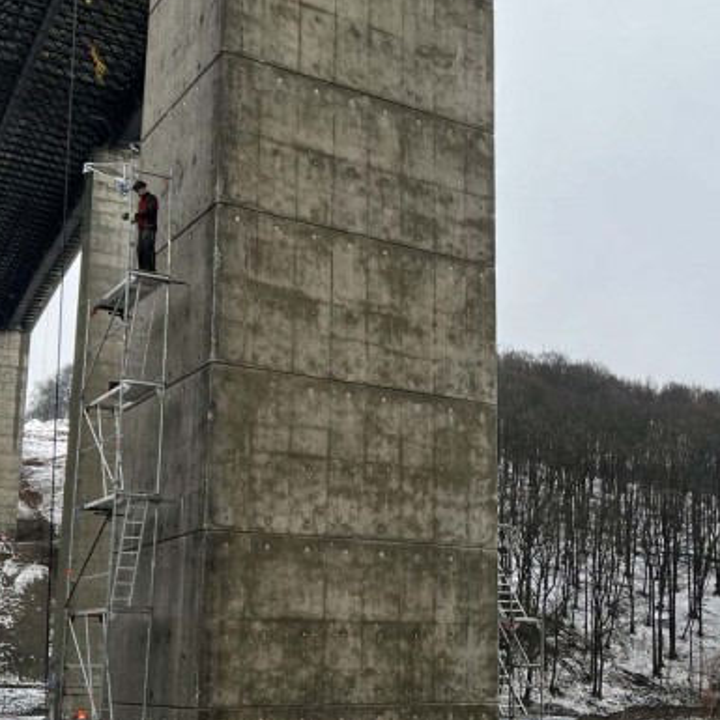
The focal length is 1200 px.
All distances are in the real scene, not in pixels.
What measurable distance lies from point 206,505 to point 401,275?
5462 millimetres

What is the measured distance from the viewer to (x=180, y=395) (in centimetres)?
1892

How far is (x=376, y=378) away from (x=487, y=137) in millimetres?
5357

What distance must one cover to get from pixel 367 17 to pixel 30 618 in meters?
62.1

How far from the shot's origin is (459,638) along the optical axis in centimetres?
1969

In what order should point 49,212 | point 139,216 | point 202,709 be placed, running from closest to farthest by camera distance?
point 202,709 → point 139,216 → point 49,212

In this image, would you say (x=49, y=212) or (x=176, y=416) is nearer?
(x=176, y=416)

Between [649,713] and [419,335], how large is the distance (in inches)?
2217

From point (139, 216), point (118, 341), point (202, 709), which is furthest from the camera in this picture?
point (118, 341)

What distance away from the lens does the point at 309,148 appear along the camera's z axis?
65.1ft

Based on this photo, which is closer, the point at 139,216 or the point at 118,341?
the point at 139,216

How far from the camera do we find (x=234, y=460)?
17885 millimetres

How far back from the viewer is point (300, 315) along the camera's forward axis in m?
19.1

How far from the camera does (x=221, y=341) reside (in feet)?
59.6

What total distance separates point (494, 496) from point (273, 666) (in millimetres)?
5219

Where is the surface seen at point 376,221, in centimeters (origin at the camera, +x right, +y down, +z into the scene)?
(29, -232, 2037)

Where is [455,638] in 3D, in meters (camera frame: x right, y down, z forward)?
(1.59, 4.64, 19.65)

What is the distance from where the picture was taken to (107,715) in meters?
19.0

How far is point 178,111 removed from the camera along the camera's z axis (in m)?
20.7

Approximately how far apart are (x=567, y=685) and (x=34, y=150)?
146ft

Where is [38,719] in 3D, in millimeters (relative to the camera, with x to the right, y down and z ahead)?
(-14276, 15926, 52699)

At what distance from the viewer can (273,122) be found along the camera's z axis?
1951 cm

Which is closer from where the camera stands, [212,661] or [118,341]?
[212,661]
